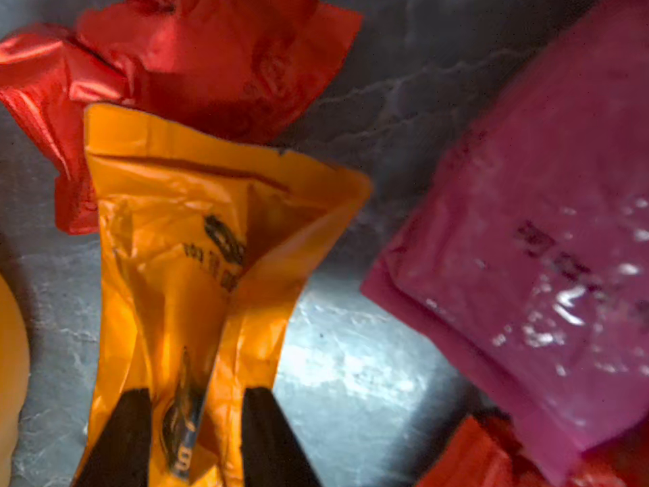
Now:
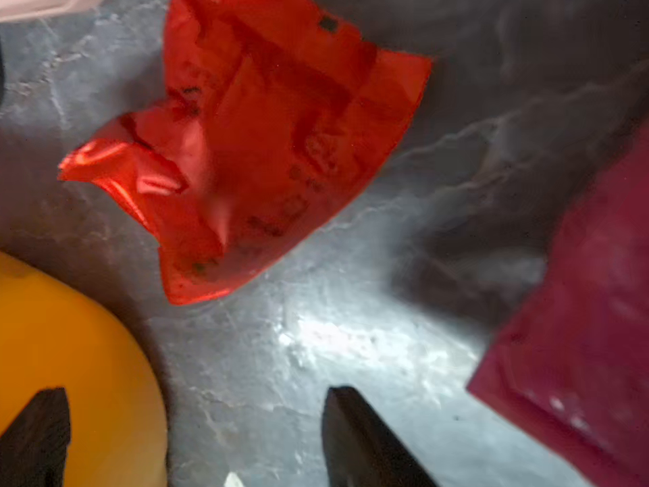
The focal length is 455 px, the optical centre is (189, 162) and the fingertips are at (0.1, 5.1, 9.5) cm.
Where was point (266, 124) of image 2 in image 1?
[229, 39]
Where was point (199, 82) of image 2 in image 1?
out of view
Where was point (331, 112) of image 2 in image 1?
[282, 43]
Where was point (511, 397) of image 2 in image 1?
[393, 294]
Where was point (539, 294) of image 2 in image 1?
[423, 212]
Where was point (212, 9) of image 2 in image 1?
out of view
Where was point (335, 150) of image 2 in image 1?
[284, 76]
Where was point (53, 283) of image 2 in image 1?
out of view
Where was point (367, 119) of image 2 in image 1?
[309, 56]
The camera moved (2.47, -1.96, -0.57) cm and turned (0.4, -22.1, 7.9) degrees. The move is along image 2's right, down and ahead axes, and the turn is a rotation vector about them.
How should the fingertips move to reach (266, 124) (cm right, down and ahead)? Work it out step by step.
In image 1: (229, 39)
Lens distortion: small
With the camera's turn undone = (229, 39) rotated by (-0.4, 22.1, -7.9) degrees = (401, 11)
Disparity in x = 401 - 266 = 135 px
Pixels from centre = 401 - 189 = 212 px
Depth = (focal length · move right - pixels from centre · move ahead) / disparity = (455 · 2.47 - 212 · (-0.57)) / 135 = (1123.85 - (-120.84)) / 135 = 1244.69 / 135 = 9.2 cm
Right of the camera = (x - centre x) · depth / focal length = (266 - 189) · 9.2 / 455 = 1.6 cm
Down from the camera = (y - centre y) · depth / focal length = (124 - 162) · 9.2 / 455 = -0.8 cm
Offset = (right, down, depth) - fingertips = (1.6, -0.8, 9.2) - (0.1, 5.1, 9.5) = (1.5, -5.9, -0.3) cm
Would closing now pinch that exact spot? no
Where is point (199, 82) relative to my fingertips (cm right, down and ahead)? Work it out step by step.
In image 1: out of view, so can't triangulate
Depth ≈ 9.3 cm
Right of the camera = (x - centre x) · depth / focal length = (199 - 189) · 9.3 / 455 = 0.2 cm
Down from the camera = (y - centre y) · depth / focal length = (82 - 162) · 9.3 / 455 = -1.6 cm
Offset = (right, down, depth) - fingertips = (0.2, -1.6, 9.3) - (0.1, 5.1, 9.5) = (0.1, -6.7, -0.2) cm
Would closing now pinch that exact spot? no
